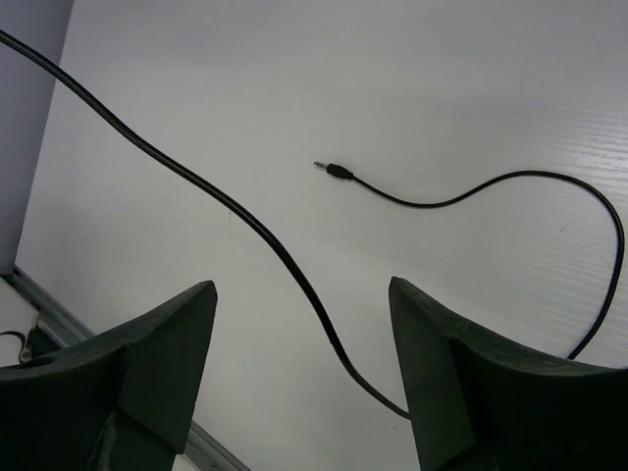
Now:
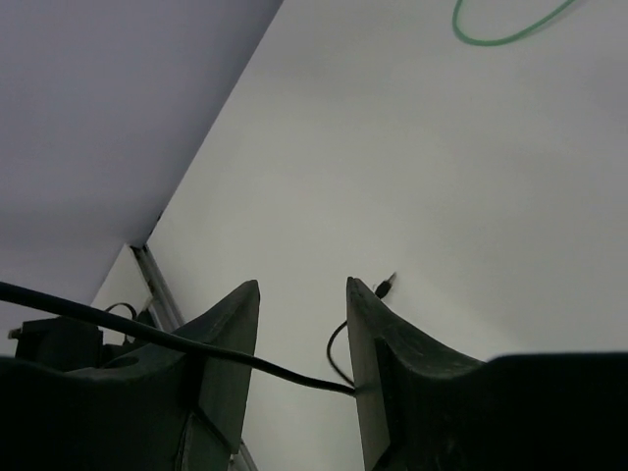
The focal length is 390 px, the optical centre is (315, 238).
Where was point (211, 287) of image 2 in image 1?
[95, 276]
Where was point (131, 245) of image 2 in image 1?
[0, 273]
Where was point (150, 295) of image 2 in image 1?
[36, 312]
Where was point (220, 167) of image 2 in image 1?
[67, 161]
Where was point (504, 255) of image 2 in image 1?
[318, 142]
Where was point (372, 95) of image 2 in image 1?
[186, 46]
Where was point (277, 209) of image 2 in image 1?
[133, 179]
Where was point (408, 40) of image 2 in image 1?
out of view
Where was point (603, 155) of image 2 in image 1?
[363, 41]
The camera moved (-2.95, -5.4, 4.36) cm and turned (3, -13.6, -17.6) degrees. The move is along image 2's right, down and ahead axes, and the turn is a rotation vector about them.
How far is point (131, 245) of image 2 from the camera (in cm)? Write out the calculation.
Match in image 1: (0, 273)
Lens distortion: small
With the camera's turn undone = (0, 273) rotated by (-3, 13.6, 17.6) degrees = (130, 216)
Disparity in y = 216 - 245 = -29 px
Pixels from centre = 216 - 238 = -22 px
Depth = (focal length * move down - pixels from centre * move ahead) / disparity = (390 * (-5.4) - (-22) * 4.36) / (-29) = (-2106 - (-95.92)) / (-29) = -2010.08 / (-29) = 69.3 cm
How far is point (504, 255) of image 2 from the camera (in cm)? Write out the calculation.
Match in image 1: (318, 142)
Lens distortion: small
With the camera's turn undone = (318, 142) rotated by (-3, 13.6, 17.6) degrees = (438, 180)
Disparity in y = 180 - 255 = -75 px
Pixels from centre = 180 - 238 = -58 px
Depth = (focal length * move down - pixels from centre * move ahead) / disparity = (390 * (-5.4) - (-58) * 4.36) / (-75) = (-2106 - (-252.88)) / (-75) = -1853.12 / (-75) = 24.7 cm
